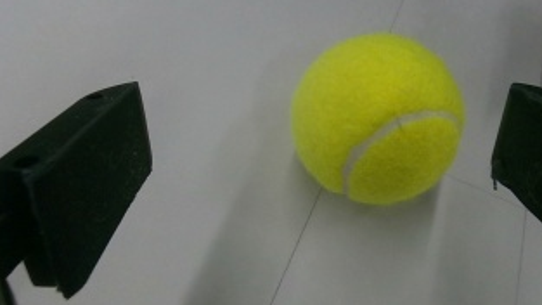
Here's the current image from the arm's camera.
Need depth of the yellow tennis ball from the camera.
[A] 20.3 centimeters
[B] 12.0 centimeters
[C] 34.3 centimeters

B

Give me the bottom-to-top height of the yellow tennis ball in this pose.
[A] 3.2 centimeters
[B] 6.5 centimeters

B

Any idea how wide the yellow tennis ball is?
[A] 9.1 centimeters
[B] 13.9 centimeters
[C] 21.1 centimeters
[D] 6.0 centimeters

D

